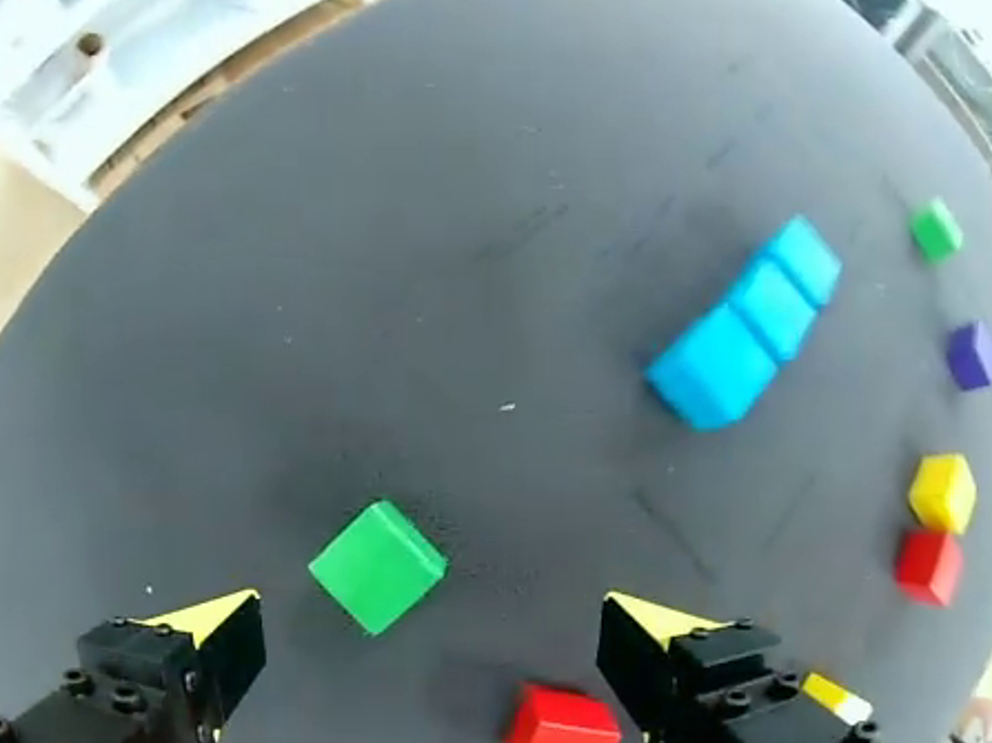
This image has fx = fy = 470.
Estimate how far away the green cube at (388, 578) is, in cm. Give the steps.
Actual size ≈ 3.1 cm
Opposite edges: (344, 530), (414, 605)
Size in pixels = √((414 − 344)² + (605 − 530)²) = 103 px
Distance from the camera = focal length × actual size ÷ size in pixels = 470 × 3.1 ÷ 103 = 14.1 cm
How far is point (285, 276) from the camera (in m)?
0.179
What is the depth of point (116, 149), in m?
0.976
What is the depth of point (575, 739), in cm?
12.5
